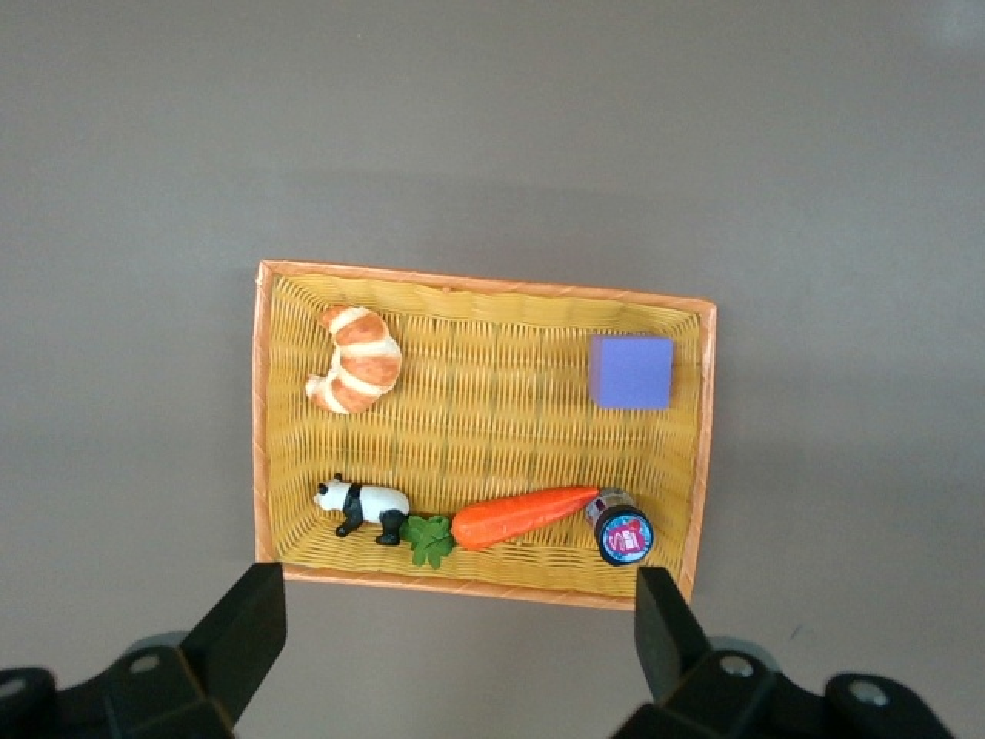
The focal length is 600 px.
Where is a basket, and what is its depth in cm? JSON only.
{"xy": [490, 414], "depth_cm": 57.7}
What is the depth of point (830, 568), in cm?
59.8
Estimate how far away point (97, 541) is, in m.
0.597
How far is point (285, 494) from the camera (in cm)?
55.3
